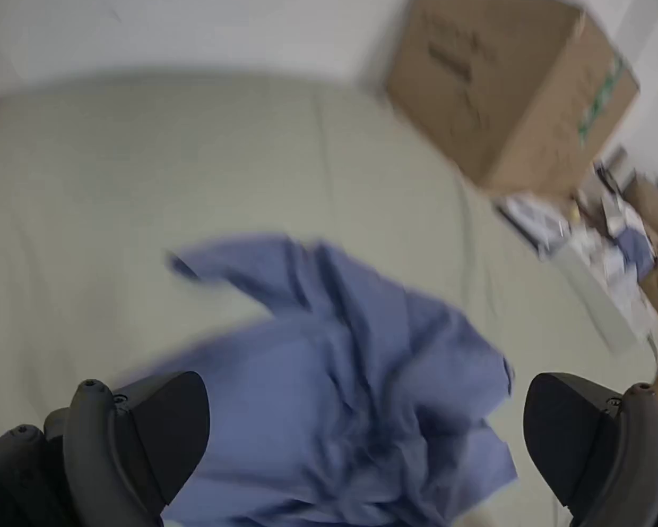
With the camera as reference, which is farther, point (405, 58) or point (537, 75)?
point (405, 58)

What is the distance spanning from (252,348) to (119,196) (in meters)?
0.301

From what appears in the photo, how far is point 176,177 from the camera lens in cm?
42.1

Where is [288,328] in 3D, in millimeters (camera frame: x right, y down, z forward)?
(-42, 68, 311)

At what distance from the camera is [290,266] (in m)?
0.356

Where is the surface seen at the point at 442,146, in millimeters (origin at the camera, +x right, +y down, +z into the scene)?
(308, -321, 745)

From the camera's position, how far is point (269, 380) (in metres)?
0.275

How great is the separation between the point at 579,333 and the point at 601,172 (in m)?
1.176

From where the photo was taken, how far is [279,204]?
44.0 cm

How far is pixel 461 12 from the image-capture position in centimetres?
56.7

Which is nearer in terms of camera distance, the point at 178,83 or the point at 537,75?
the point at 537,75

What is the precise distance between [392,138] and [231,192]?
453 mm

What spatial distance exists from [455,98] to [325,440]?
0.807 m

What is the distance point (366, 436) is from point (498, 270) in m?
0.371

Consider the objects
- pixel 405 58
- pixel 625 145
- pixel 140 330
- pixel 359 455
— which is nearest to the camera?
pixel 359 455

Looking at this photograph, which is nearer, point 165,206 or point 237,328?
point 237,328

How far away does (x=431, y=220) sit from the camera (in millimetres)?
514

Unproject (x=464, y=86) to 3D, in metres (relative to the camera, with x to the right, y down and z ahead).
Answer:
(0.341, -0.454, 0.631)

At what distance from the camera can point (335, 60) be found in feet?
2.805

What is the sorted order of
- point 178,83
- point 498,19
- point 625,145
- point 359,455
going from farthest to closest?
point 625,145 > point 178,83 > point 498,19 > point 359,455

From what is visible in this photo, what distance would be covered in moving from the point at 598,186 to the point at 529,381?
1.143 metres

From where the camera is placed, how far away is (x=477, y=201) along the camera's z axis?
61.2 cm

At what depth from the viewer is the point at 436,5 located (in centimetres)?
63.8
